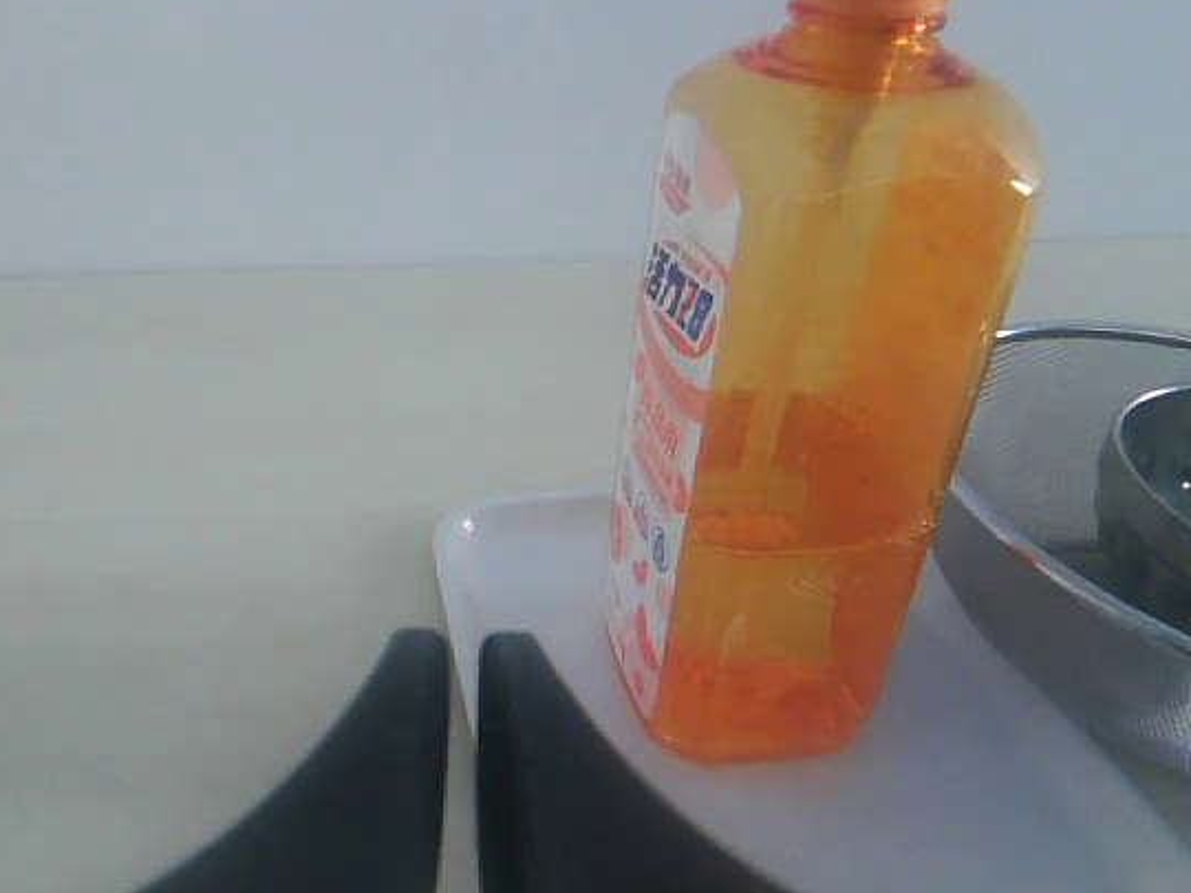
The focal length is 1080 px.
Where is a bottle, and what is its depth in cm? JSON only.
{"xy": [850, 175], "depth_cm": 24.9}
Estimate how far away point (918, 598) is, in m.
0.426
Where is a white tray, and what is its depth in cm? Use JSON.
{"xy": [973, 832], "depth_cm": 33.3}
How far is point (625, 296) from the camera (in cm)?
65.9
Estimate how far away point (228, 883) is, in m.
0.067
